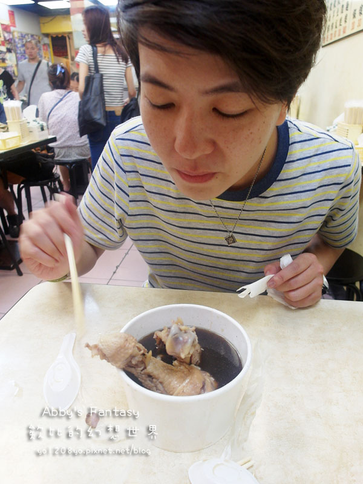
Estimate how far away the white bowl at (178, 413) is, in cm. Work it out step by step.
Edge pixels: (186, 304), (186, 453)
Actual size ≈ 16.6 cm
Apparent size = 453 - 304 = 149 px
Focal length ≈ 340 px
Depth = focal length × actual size / apparent size = 340 × 16.6 / 149 = 37.9 cm
